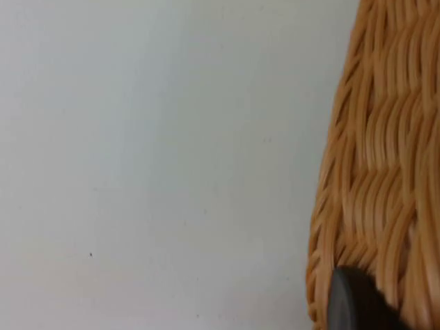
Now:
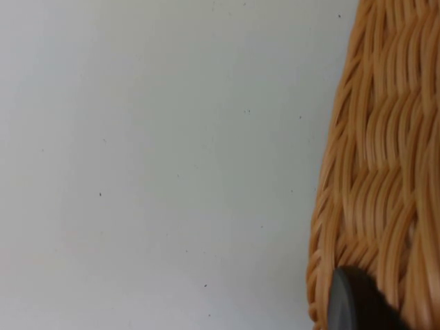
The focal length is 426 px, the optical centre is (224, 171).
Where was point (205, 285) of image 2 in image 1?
out of view
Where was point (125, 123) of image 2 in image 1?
[118, 168]
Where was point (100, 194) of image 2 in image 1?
[90, 255]
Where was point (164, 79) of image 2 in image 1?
[163, 112]
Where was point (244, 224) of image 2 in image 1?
[268, 278]
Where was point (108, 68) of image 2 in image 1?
[95, 105]
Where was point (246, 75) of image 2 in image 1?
[262, 100]
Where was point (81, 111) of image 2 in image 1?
[63, 158]
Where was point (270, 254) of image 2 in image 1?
[302, 313]
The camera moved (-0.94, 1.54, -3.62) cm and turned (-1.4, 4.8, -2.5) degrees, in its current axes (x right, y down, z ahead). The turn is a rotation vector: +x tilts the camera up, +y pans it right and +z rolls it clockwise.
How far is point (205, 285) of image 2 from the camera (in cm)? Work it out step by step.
Match in image 1: out of view, so can't triangulate
Estimated depth ≈ 22.0 cm
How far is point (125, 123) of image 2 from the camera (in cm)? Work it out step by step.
Match in image 1: (118, 168)
Lens distortion: small
Without the rotation = (118, 168) rotated by (1.4, -4.8, 2.5) degrees = (80, 152)
Shift in x = 80 - 125 = -45 px
Pixels from centre = 80 - 224 = -144 px
Depth = (focal length × move right - pixels from centre × move ahead) / shift = (426 × (-0.94) - (-144) × (-3.62)) / (-45) = (-400.44 - 521.28) / (-45) = -921.72 / (-45) = 20.5 cm
